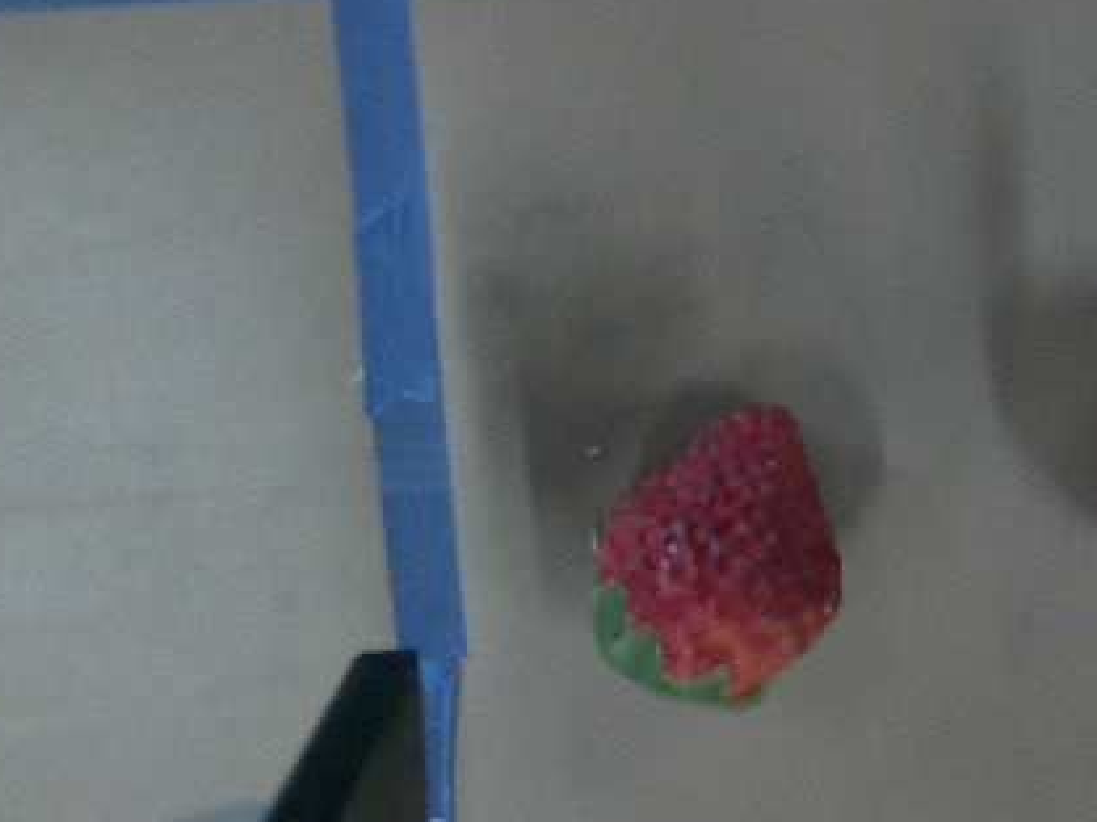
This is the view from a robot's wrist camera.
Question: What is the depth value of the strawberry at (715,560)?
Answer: ~15.2 cm

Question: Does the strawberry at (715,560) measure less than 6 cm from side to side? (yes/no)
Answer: yes

